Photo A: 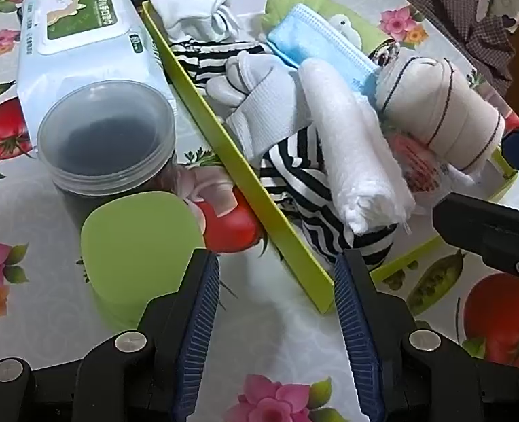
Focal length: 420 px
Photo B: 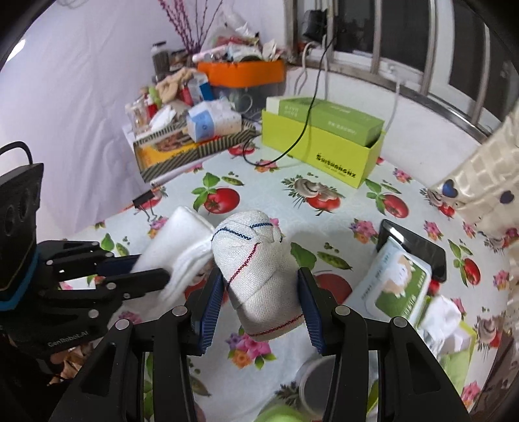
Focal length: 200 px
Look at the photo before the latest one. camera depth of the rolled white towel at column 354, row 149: 18.8 cm.
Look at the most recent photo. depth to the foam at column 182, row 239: 19.2 cm.
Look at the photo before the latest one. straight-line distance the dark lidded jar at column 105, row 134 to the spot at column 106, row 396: 15.3 cm.
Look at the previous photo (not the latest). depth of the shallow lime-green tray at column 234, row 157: 22.8 cm.
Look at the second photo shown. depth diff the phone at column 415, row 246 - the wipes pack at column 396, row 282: 9.2 cm.
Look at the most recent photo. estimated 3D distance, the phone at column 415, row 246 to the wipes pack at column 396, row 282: 15.3 cm.
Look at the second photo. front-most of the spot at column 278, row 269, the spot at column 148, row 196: The spot at column 278, row 269.
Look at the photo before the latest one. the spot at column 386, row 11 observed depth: 37.0 cm.
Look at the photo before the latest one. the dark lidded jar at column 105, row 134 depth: 19.3 cm.
